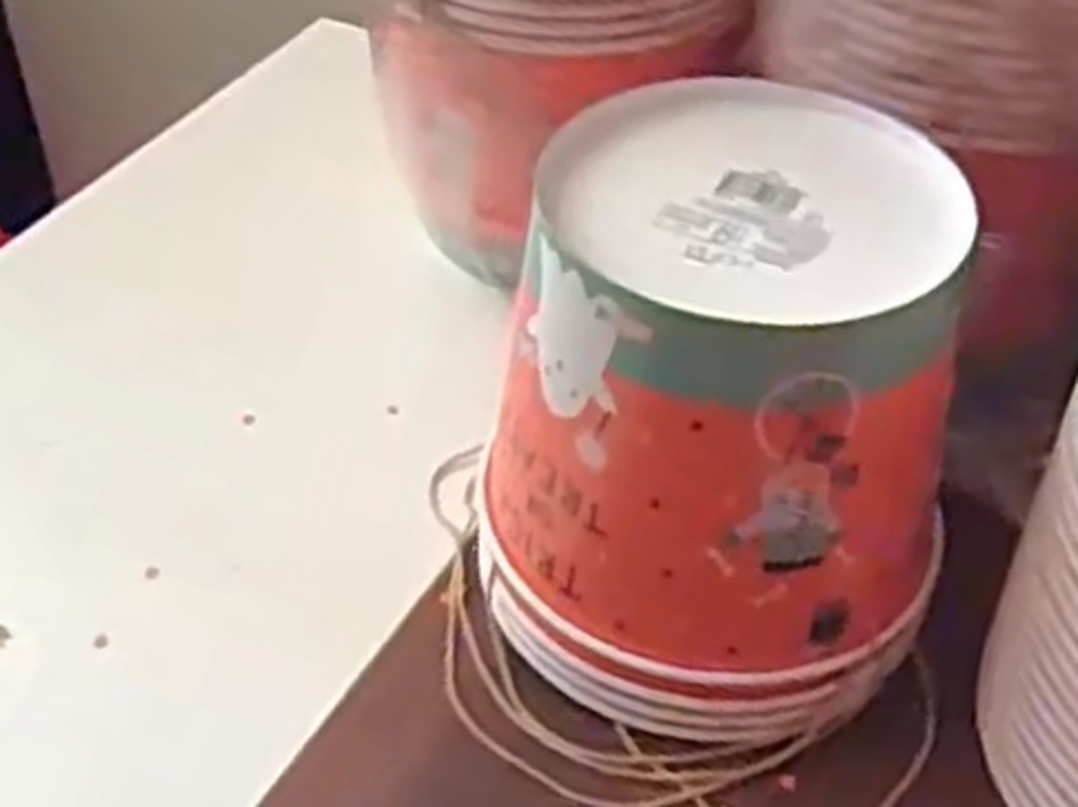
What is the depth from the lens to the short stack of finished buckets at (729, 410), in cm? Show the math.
Edges: (729, 78), (729, 742)
Real size across the view ≈ 21.7 cm
Size in the image = 742 - 78 = 664 px
Focal length ≈ 1430 px
Distance = focal length × real size / size in the image = 1430 × 21.7 / 664 = 46.7 cm
